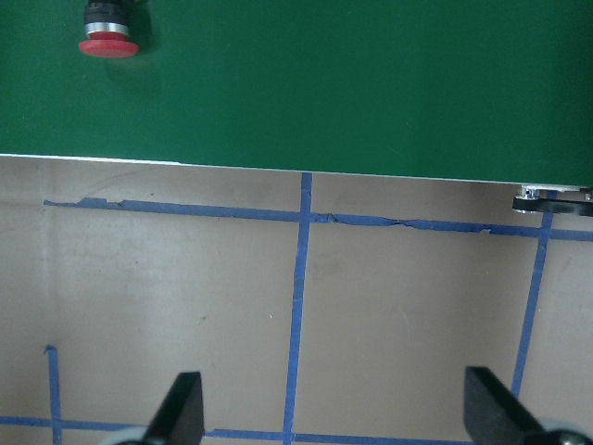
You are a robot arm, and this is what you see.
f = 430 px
Any idea how far pixel x=104, y=138 is from pixel x=255, y=411 in cm? Just the number. -> 31.4
Pixel x=104, y=138 is less than 76 cm from camera, true? -> yes
What's the camera's distance to pixel x=371, y=120 in cm? Just the number. -> 33.4
Distance of pixel x=299, y=74 from the lens in cm? Just the number. -> 32.8
Tell me how far into the scene pixel x=71, y=216 sits, measured from the camera. [cm] Just the number. -> 41.7
